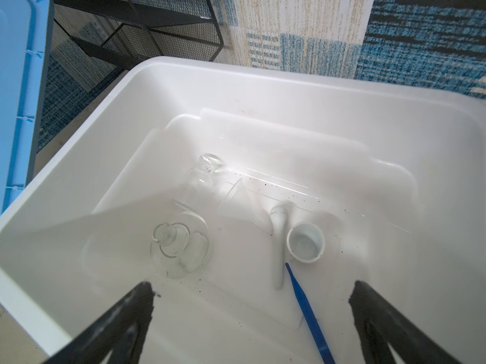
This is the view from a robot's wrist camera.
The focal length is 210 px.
> How far do I need to slide sideways to line up with the white pestle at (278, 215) (centimetres)? No need to be exact. Don't use digits.
right four centimetres
> how far away is the white pestle from the camera in this shot
(Unit: centimetres) No need to be exact. Don't use digits.
twenty-nine centimetres
